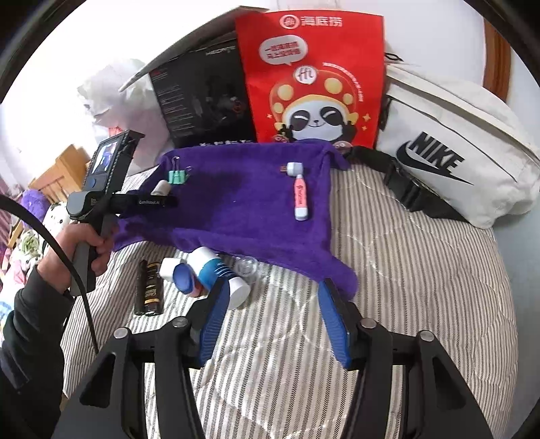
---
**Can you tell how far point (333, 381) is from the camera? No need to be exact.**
The depth of point (333, 381) is 154 mm.

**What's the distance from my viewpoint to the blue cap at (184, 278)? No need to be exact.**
The blue cap at (184, 278) lies at roughly 209 mm from the camera.

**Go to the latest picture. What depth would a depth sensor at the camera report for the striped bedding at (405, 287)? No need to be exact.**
The depth of the striped bedding at (405, 287) is 200 mm.

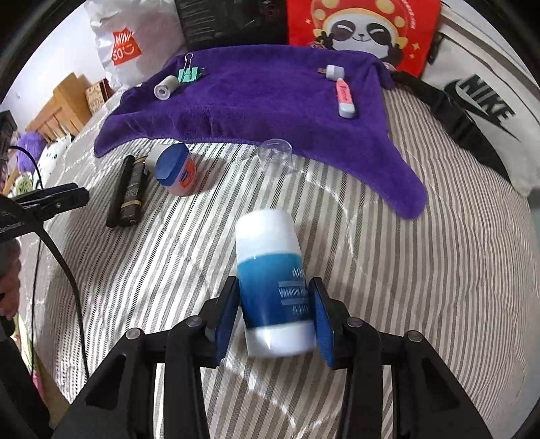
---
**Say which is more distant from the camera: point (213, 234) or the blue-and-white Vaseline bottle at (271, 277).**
Between point (213, 234) and the blue-and-white Vaseline bottle at (271, 277), the greater distance from the camera belongs to point (213, 234).

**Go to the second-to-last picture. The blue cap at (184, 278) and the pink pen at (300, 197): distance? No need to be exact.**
The Euclidean distance from the blue cap at (184, 278) to the pink pen at (300, 197) measures 182 mm.

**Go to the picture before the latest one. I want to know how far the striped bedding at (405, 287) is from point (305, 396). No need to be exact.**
The direct distance between the striped bedding at (405, 287) and point (305, 396) works out to 162 mm.

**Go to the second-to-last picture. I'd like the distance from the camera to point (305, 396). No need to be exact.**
The distance from the camera to point (305, 396) comes out to 148 mm.

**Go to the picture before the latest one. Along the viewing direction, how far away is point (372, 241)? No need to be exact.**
Point (372, 241) appears at a camera distance of 245 mm.

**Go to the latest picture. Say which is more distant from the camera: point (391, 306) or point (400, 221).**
Ranking point (391, 306) and point (400, 221) by depth, the farther comes out as point (400, 221).

